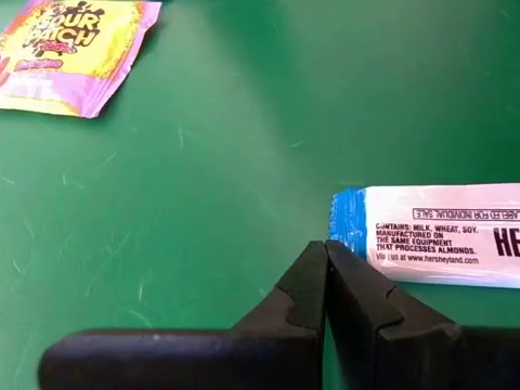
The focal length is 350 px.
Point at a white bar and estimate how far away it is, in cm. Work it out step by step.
Pixel: (483, 244)
Edge pixels: (483, 286), (489, 184)
Size in the image = sqrt((489 - 483)**2 + (286 - 184)**2) = 102 px
True size ~ 3.1 cm
Distance = focal length * true size / size in the image = 350 * 3.1 / 102 = 10.6 cm
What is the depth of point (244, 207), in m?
0.124
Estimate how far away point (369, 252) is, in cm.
10.4
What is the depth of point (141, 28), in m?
0.182
